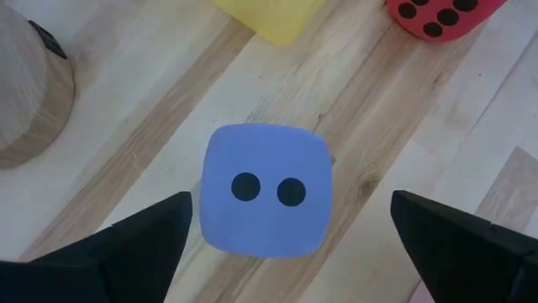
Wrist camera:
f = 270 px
Does the TCP fall short of the purple die near (262, 189) after 9 cm along its heading? Yes or no? No.
Relative to my fingertips, how far to the side is the purple die near (262, 189)? [cm] 1.5 cm left.
